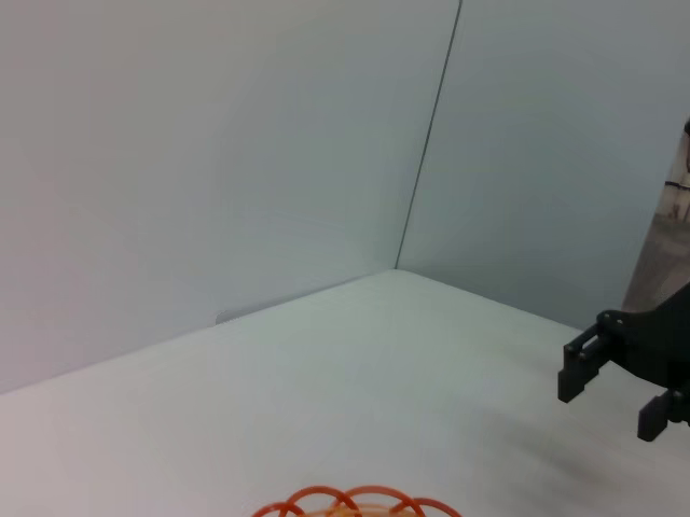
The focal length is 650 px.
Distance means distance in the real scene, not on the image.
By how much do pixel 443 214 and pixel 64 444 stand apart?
60.8cm

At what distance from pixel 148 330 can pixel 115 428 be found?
12.3cm

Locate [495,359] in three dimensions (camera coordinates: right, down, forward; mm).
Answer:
(159, 99, 666)

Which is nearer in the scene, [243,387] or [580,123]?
[243,387]

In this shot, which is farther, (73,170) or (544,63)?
(544,63)

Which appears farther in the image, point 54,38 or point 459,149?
point 459,149

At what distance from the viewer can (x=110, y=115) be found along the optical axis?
44.9cm

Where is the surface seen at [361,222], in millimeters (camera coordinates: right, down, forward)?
(29, -47, 793)

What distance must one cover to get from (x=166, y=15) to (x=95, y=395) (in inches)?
10.72

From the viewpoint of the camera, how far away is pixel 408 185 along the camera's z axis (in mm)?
869

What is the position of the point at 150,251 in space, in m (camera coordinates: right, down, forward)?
(-0.147, -0.008, 0.516)

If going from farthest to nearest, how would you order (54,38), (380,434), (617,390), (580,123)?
(580,123) > (617,390) > (380,434) > (54,38)

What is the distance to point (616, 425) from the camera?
1.867ft

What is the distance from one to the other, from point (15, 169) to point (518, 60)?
64.0cm

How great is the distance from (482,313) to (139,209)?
454 mm

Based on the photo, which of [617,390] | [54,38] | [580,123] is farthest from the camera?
[580,123]

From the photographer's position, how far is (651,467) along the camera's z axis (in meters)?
0.509

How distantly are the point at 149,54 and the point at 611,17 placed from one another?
0.587m

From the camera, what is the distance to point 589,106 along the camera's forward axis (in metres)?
0.816

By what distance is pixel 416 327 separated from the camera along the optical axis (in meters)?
0.711

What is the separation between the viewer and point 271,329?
0.636 meters

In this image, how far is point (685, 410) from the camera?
14.64 inches

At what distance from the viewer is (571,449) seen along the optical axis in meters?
0.515
